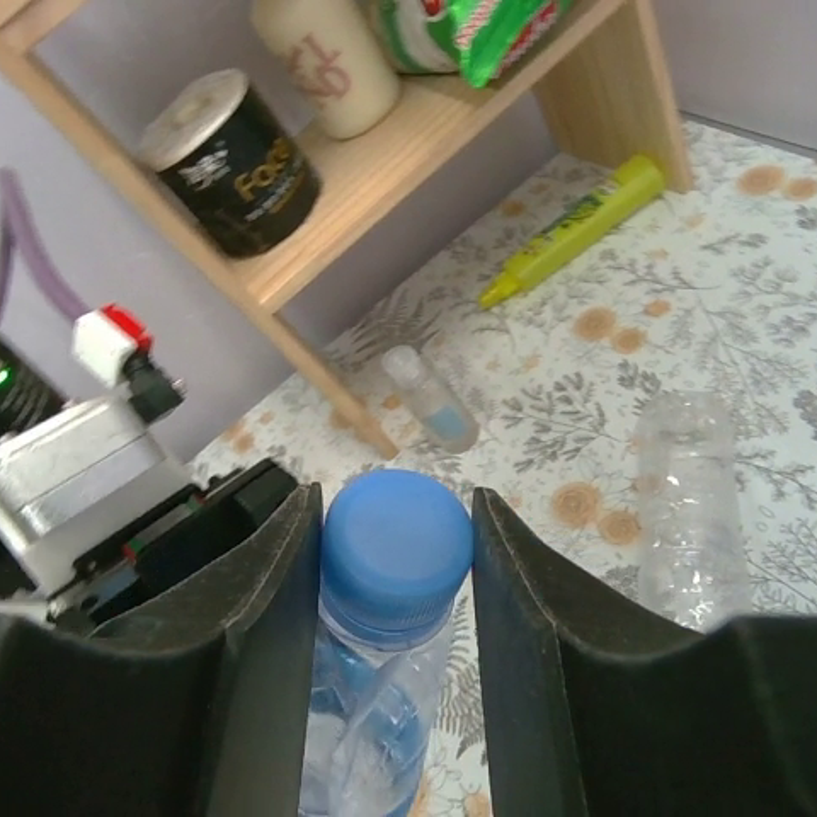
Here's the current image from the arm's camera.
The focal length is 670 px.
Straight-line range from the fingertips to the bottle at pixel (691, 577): 12.2 inches.
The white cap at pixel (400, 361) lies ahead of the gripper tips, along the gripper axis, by 11.6 inches.
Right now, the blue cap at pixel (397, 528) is 0.6 inches from the gripper tips.
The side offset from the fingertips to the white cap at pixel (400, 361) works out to 0.2 inches to the left.
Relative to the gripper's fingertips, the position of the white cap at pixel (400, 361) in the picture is higher.
